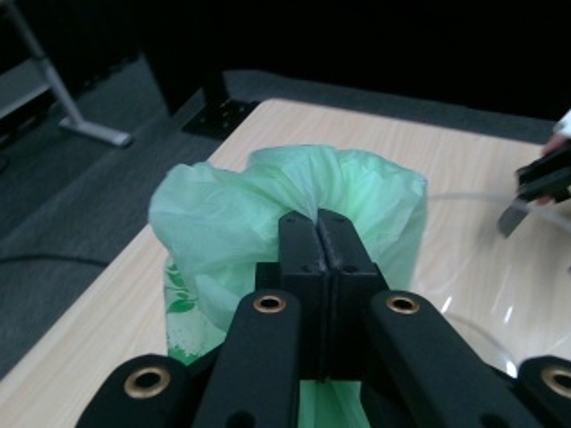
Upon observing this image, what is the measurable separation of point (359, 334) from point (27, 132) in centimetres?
252.6

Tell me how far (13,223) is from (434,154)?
1.73m

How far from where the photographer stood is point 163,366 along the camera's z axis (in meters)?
0.06

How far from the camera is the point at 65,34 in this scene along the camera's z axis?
2.15 m

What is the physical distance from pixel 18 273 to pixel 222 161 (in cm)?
125.0

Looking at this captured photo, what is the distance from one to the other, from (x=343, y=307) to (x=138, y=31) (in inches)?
62.48

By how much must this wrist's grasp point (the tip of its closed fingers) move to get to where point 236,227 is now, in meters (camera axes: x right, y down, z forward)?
(-0.022, -0.004, 0.002)

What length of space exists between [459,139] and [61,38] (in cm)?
236.5

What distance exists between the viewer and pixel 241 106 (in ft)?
6.06

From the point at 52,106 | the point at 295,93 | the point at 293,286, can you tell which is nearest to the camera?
the point at 293,286

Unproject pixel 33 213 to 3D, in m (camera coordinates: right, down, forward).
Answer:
(-1.086, -0.004, 1.630)

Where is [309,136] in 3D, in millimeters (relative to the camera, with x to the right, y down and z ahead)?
(38, -122, 612)

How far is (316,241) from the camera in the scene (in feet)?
0.30

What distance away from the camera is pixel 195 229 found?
0.12m

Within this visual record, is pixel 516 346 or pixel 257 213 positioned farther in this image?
pixel 516 346

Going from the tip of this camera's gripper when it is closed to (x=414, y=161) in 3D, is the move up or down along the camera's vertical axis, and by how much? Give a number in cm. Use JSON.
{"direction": "up", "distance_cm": 8.1}

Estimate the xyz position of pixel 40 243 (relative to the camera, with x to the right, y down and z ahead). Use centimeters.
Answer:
(-97.3, 11.7, 150.5)

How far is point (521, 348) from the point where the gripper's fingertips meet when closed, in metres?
0.34

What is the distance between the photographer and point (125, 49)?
2.53m

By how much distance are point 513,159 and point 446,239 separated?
7.09 inches

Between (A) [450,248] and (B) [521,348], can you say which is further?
(A) [450,248]

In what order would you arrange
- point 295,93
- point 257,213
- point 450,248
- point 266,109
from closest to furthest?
point 257,213 < point 450,248 < point 266,109 < point 295,93

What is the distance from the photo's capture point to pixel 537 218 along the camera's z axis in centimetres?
40.2

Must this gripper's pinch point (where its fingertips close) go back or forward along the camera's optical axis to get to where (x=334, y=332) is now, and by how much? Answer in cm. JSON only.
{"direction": "back", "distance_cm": 3.3}

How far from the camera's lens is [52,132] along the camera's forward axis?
2.06 meters

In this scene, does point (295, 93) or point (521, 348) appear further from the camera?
point (295, 93)

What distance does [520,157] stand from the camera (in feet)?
1.72
